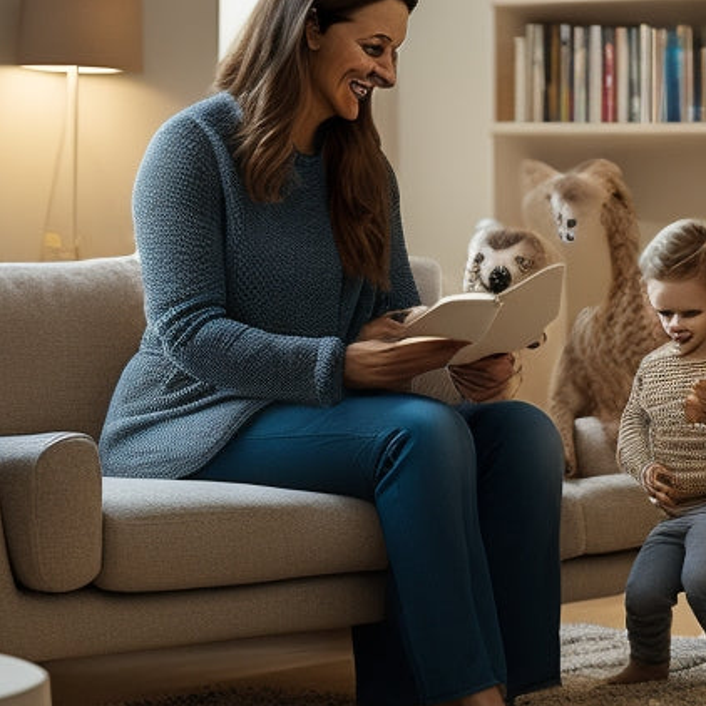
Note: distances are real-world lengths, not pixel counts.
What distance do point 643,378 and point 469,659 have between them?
82cm

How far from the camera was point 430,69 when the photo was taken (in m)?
6.05

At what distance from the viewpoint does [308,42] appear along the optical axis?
3.10 metres

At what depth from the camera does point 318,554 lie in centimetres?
295

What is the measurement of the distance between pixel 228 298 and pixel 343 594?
46cm

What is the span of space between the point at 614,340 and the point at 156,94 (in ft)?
4.53

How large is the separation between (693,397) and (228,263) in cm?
76

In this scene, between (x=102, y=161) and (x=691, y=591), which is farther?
(x=102, y=161)

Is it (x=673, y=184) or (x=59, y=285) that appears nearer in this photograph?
(x=59, y=285)

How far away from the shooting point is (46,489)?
8.90 feet

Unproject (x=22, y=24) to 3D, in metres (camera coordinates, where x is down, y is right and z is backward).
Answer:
(-0.72, -0.72, -4.60)

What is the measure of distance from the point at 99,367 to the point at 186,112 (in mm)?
467

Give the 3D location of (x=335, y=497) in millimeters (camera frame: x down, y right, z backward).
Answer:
(203, -25, -2974)

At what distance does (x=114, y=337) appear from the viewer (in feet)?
11.1

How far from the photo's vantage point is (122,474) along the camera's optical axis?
3.13 meters

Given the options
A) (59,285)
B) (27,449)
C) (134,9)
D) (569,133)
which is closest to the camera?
(27,449)

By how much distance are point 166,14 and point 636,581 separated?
2281 mm

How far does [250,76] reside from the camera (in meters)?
3.16

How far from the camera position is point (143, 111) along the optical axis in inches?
199

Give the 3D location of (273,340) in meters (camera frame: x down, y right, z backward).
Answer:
(-0.02, -0.11, -2.96)

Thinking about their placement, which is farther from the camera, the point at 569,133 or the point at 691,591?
the point at 569,133

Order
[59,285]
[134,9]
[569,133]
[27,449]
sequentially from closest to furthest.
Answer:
[27,449] → [59,285] → [134,9] → [569,133]

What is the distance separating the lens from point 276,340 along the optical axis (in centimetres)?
297
